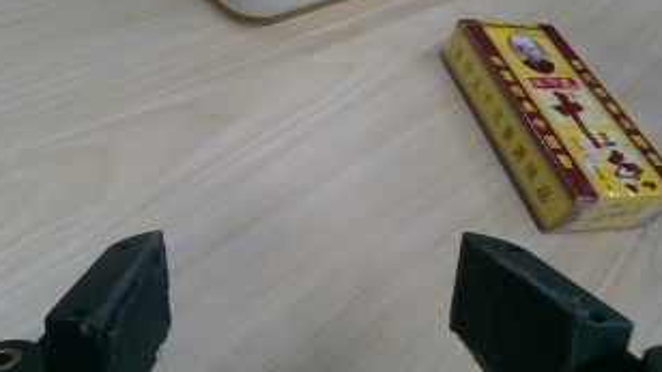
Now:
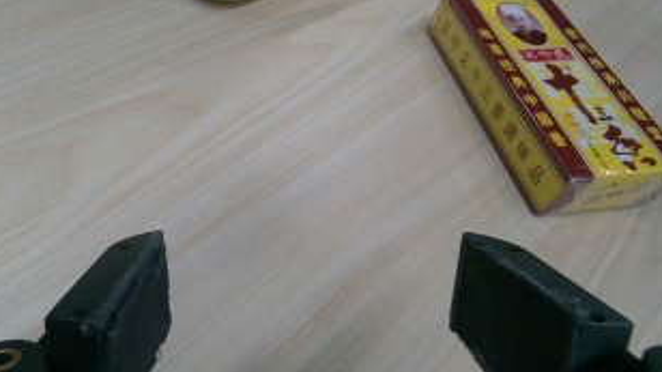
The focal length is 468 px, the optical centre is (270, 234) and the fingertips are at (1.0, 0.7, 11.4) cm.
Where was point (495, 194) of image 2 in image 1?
[505, 210]
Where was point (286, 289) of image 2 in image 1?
[309, 290]
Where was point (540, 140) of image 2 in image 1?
[549, 162]
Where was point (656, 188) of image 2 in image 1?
[656, 210]
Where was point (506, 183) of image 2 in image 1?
[515, 201]
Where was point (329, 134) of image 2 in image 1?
[350, 148]
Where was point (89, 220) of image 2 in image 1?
[125, 217]
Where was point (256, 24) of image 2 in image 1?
[282, 43]
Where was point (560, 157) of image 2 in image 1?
[567, 177]
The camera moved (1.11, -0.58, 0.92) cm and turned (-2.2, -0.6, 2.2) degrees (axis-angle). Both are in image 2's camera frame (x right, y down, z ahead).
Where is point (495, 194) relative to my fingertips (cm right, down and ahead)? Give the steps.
Same point in image 1: (505, 210)
Lens distortion: small
With the camera's turn undone = (505, 210) rotated by (2.2, 0.6, -2.2) degrees = (510, 183)
Disparity in x = 510 − 495 = 15 px
Pixels from centre = 510 − 270 = 240 px
Depth = (focal length × move right − pixels from centre × move ahead) ÷ disparity = (468 × 1.11 − 240 × 0.92) ÷ 15 = (519.48 − 220.8) ÷ 15 = 298.68 ÷ 15 = 19.9 cm
Right of the camera = (x − centre x) × depth ÷ focal length = (495 − 270) × 19.9 ÷ 468 = 9.6 cm
Down from the camera = (y − centre y) × depth ÷ focal length = (194 − 234) × 19.9 ÷ 468 = -1.7 cm
From the fingertips = (right, down, depth) − fingertips = (9.6, -1.7, 19.9) − (1.0, 0.7, 11.4) = (8.6, -2.4, 8.5) cm
Between the fingers? no
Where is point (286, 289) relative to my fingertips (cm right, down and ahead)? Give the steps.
Same point in image 1: (309, 290)
Lens distortion: small
With the camera's turn undone = (309, 290) rotated by (2.2, 0.6, -2.2) degrees = (316, 270)
Disparity in x = 316 − 286 = 30 px
Pixels from centre = 316 − 270 = 46 px
Depth = (focal length × move right − pixels from centre × move ahead) ÷ disparity = (468 × 1.11 − 46 × 0.92) ÷ 30 = (519.48 − 42.32) ÷ 30 = 477.16 ÷ 30 = 15.9 cm
Right of the camera = (x − centre x) × depth ÷ focal length = (286 − 270) × 15.9 ÷ 468 = 0.5 cm
Down from the camera = (y − centre y) × depth ÷ focal length = (289 − 234) × 15.9 ÷ 468 = 1.9 cm
From the fingertips = (right, down, depth) − fingertips = (0.5, 1.9, 15.9) − (1.0, 0.7, 11.4) = (-0.5, 1.2, 4.5) cm
Between the fingers? no
